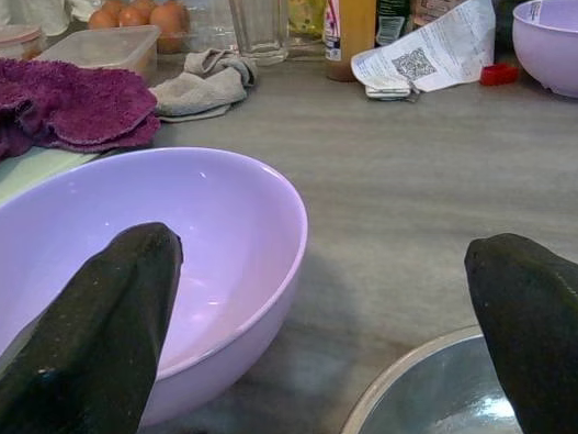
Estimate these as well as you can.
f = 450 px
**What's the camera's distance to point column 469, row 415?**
15.4 cm

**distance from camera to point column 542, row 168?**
30.2 cm

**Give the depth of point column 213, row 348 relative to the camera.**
12.3 cm

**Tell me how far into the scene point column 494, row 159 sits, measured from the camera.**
31.6 cm

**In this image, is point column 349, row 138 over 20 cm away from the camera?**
Yes

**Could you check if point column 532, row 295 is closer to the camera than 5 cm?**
No

